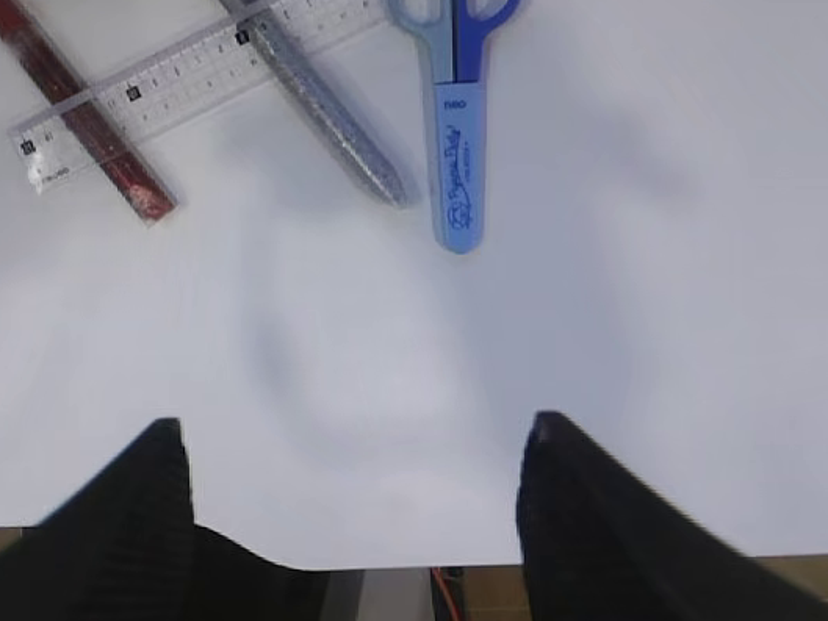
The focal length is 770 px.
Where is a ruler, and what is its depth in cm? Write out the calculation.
Position in the image: (165, 89)
Edges: (186, 36), (221, 103)
Span in the image = sqrt((221 - 186)**2 + (103 - 36)**2) = 76 px
Physical span ~ 3.0 cm
Distance from the camera = focal length * physical span / span in the image = 770 * 3.0 / 76 = 30.4 cm
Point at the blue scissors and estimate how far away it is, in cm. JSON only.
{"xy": [454, 38], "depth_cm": 31.0}
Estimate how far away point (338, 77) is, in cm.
32.1
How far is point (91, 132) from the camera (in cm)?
31.8
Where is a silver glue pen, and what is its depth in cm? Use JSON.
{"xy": [352, 147], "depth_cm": 31.1}
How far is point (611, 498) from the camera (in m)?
0.09
